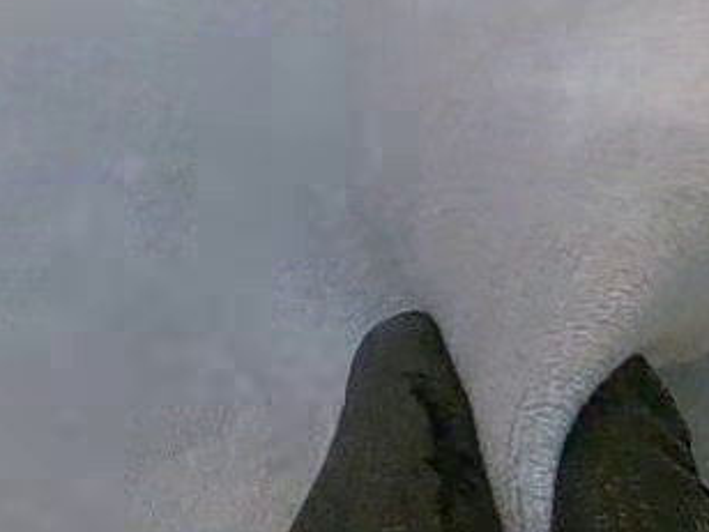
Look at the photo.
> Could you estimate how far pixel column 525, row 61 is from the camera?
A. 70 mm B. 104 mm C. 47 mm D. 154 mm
B
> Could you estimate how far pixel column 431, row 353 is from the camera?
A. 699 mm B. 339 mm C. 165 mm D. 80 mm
D
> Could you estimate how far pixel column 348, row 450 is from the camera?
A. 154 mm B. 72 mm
B
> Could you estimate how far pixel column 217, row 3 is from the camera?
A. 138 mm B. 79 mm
A
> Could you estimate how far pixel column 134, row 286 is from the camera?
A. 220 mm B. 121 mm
B
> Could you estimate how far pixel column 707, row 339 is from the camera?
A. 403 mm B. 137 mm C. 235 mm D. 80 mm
D
